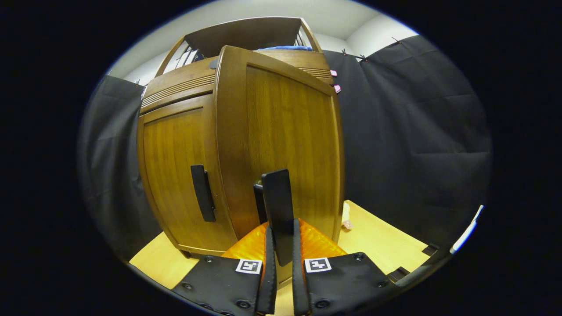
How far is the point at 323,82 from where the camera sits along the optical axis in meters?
0.263

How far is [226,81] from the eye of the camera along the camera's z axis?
128 mm

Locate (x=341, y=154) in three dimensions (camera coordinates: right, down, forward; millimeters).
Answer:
(145, -19, 321)

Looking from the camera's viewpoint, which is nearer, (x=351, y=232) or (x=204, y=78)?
(x=204, y=78)

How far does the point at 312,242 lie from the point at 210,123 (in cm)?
30.5

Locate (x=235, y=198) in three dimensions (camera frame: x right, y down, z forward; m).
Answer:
(-0.052, 0.046, 0.146)

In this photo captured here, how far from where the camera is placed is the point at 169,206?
0.272 meters

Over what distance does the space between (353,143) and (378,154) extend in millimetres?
258

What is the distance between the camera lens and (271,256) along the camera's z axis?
78mm

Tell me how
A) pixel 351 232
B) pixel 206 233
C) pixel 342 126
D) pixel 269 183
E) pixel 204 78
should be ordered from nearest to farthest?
pixel 269 183 < pixel 204 78 < pixel 206 233 < pixel 351 232 < pixel 342 126

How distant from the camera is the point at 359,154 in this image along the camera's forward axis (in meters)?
0.951

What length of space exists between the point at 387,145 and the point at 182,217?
50.79 inches

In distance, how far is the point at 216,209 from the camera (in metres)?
0.301

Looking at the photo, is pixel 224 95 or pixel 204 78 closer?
pixel 224 95

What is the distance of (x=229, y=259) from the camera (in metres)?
0.065

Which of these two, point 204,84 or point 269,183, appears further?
point 204,84

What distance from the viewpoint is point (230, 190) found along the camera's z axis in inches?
5.64

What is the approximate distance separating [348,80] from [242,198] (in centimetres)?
124.7

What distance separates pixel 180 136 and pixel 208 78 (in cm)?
17.7

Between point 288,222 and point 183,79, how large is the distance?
1.452 feet

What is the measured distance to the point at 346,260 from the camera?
6.0 centimetres

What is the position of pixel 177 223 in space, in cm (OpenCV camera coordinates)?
(-30.3, 20.4, 28.4)

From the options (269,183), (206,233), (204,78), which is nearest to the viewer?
(269,183)
